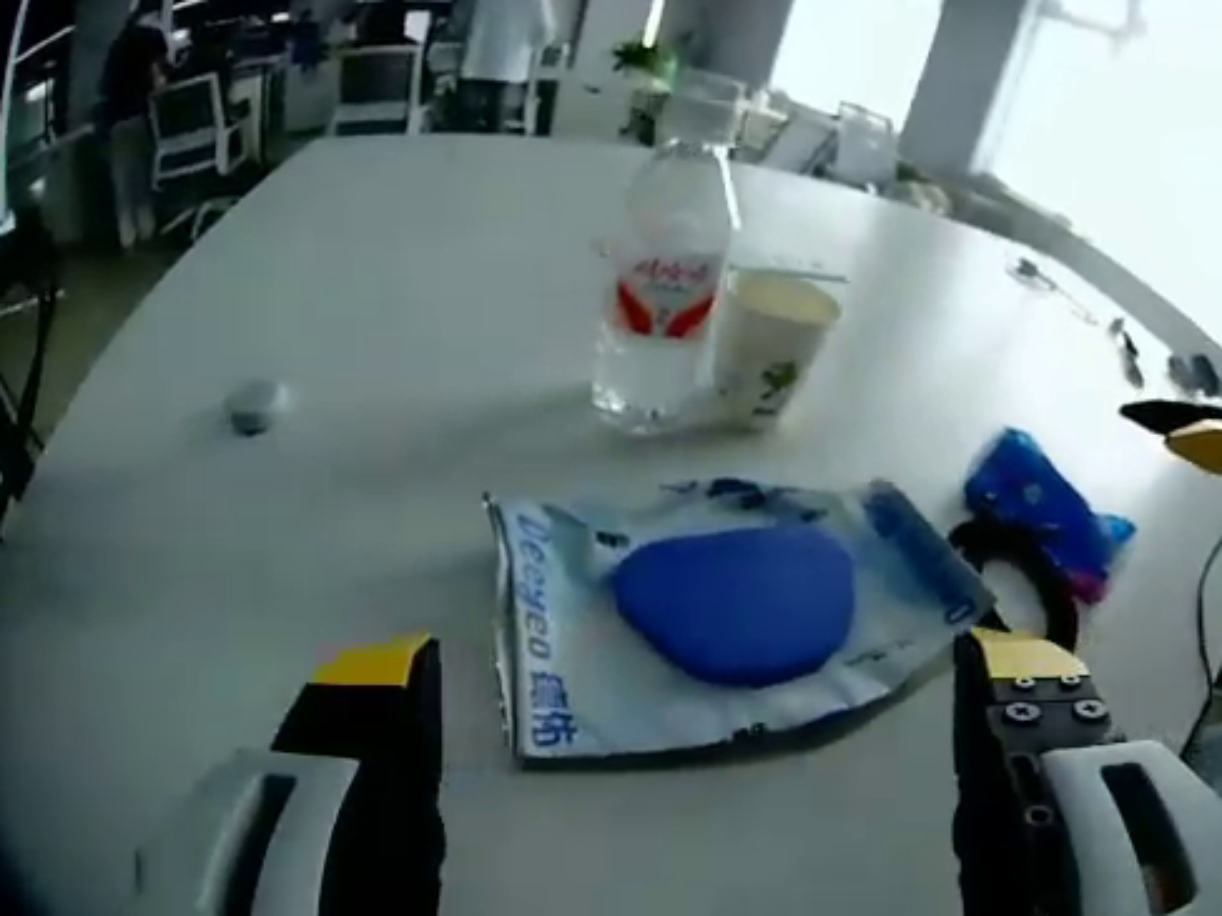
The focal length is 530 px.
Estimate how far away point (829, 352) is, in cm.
42.9
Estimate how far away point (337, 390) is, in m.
0.26
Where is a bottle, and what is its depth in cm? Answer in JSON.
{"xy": [676, 219], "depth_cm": 21.9}
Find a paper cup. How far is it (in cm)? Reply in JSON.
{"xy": [776, 319], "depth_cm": 26.5}
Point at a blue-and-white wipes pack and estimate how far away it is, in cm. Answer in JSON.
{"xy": [588, 691], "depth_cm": 16.8}
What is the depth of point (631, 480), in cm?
26.3
